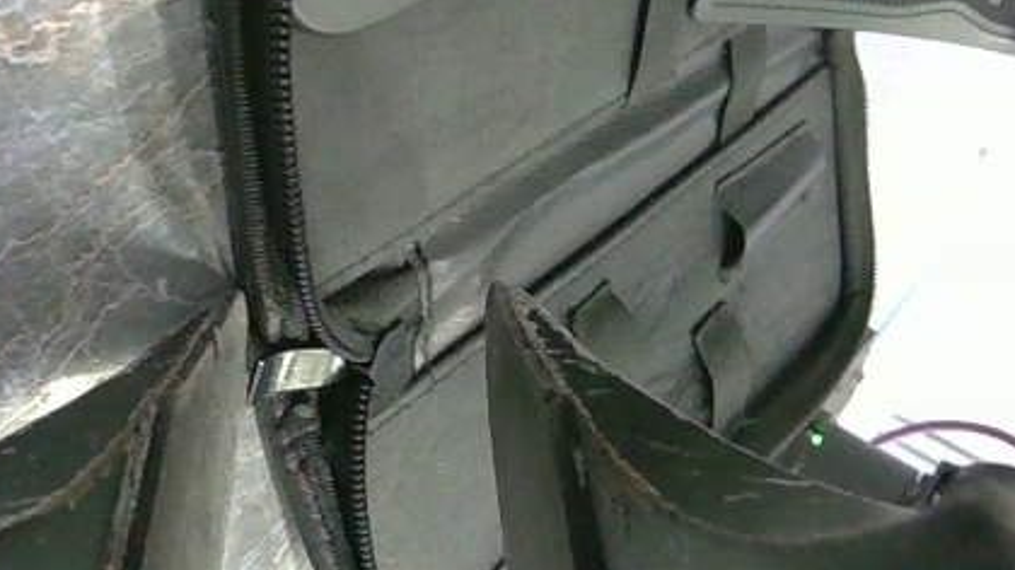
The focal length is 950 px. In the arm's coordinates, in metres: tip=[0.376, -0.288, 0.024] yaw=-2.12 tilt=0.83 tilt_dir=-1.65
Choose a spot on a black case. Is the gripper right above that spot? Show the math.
Black case: at (535, 126)
Spot straight below the gripper: (334, 288)
Gap right in the image ≈ 0.054 m
Gap up in the image ≈ 0.010 m
Image right, in the arm's axes = (cos(yaw), sin(yaw)) = (cos(-2.12), sin(-2.12)) = (-0.522, -0.853)
Image up, in the arm's axes = (-sin(yaw), cos(yaw)) = (0.853, -0.522)
Move = gap right × image right + gap up × image up = 0.054 × (-0.522, -0.853) + 0.010 × (0.853, -0.522) = (-0.020, -0.051) m
Goal = tip + move = (0.376, -0.288) + (-0.020, -0.051) = (0.356, -0.339) m
Distance to move = √((-0.020)² + (-0.051)²) = 0.055 m
Lined up (within 0.02 m)? 0.055 ≥ 0.02, so no
